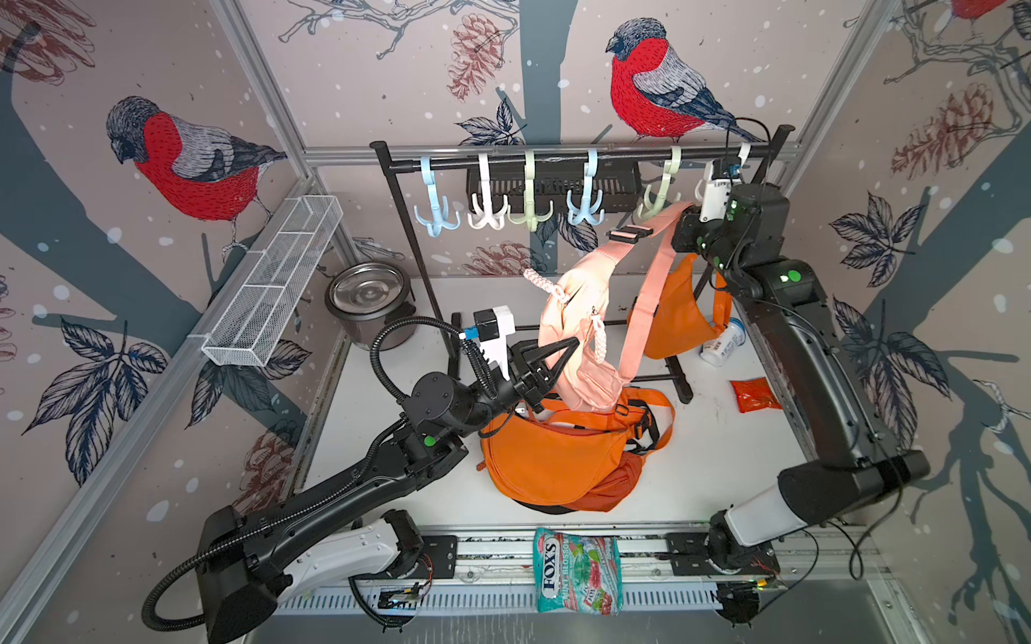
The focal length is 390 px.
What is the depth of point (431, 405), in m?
0.455
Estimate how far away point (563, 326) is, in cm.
51.4
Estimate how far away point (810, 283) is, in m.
0.470
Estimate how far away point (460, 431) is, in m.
0.520
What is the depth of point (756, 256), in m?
0.500
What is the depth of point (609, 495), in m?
0.793
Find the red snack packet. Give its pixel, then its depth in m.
(752, 394), 0.945 m
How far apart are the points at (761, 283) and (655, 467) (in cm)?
54.0
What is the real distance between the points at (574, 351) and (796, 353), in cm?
26.2
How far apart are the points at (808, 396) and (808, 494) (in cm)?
11.5
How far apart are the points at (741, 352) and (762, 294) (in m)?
0.647
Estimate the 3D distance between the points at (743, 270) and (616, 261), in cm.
16.3
